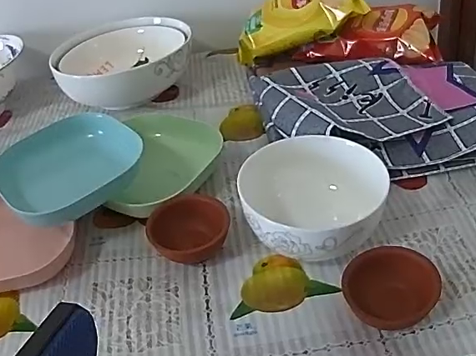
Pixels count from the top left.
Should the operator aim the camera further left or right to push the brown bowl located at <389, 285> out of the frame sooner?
Left.
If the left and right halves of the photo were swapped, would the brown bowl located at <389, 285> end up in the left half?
Yes.
